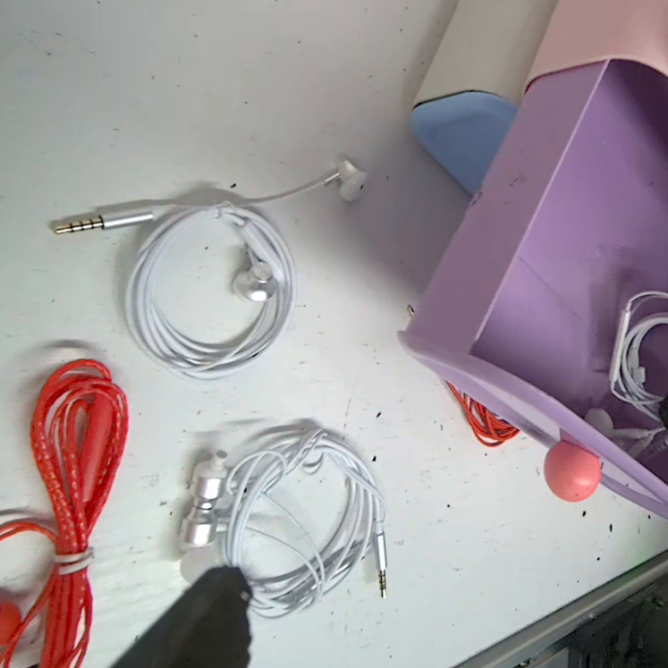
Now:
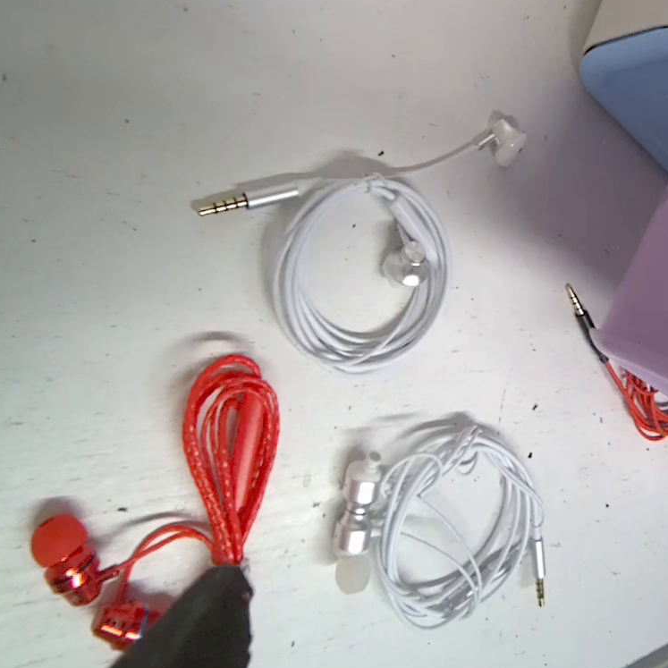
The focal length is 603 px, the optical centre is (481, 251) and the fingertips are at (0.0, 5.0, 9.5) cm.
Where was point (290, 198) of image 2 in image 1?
[145, 221]
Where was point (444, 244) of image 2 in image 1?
[291, 266]
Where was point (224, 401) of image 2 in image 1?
[74, 401]
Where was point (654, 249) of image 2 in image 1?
[447, 265]
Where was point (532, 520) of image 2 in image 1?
[375, 517]
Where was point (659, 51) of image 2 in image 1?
[468, 110]
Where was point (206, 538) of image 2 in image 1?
[50, 533]
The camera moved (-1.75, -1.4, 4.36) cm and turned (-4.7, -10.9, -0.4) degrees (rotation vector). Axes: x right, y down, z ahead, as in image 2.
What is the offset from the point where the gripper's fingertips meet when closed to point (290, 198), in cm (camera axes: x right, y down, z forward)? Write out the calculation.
Same point in image 1: (145, 221)
Lens distortion: small, but non-square pixels can throw off triangulation
Estimated depth: about 19.5 cm
Right of the camera = (x - centre x) * depth / focal length = (290 - 481) * 19.5 / 603 = -6.2 cm
Down from the camera = (y - centre y) * depth / focal length = (198 - 251) * 19.5 / 603 = -1.7 cm
From the fingertips = (right, down, depth) - fingertips = (-6.2, -1.7, 19.5) - (0.0, 5.0, 9.5) = (-6.2, -6.7, 10.0) cm
Between the fingers? no
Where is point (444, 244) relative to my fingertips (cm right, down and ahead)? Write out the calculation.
Same point in image 1: (291, 266)
Lens distortion: small
With the camera's turn undone = (291, 266) rotated by (4.7, 10.9, 0.4) degrees = (411, 216)
Shift in x = 411 - 444 = -33 px
Pixels from centre = 411 - 481 = -70 px
Depth = (focal length * move right - pixels from centre * move ahead) / shift = (603 * (-1.75) - (-70) * 4.36) / (-33) = (-1055.25 - (-305.2)) / (-33) = -750.05 / (-33) = 22.7 cm
Right of the camera = (x - centre x) * depth / focal length = (444 - 481) * 22.7 / 603 = -1.4 cm
Down from the camera = (y - centre y) * depth / focal length = (244 - 251) * 22.7 / 603 = -0.3 cm
From the fingertips = (right, down, depth) - fingertips = (-1.4, -0.3, 22.7) - (0.0, 5.0, 9.5) = (-1.4, -5.3, 13.2) cm
Between the fingers? no
